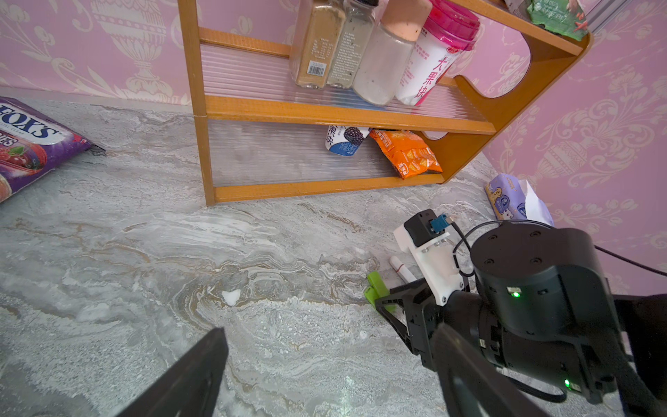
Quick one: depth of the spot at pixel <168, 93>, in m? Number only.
0.418
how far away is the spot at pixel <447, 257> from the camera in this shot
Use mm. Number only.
252
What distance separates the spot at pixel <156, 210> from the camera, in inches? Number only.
12.1
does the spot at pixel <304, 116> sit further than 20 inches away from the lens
no
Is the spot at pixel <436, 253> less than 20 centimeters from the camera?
no
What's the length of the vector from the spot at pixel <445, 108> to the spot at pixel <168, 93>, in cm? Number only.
49.2
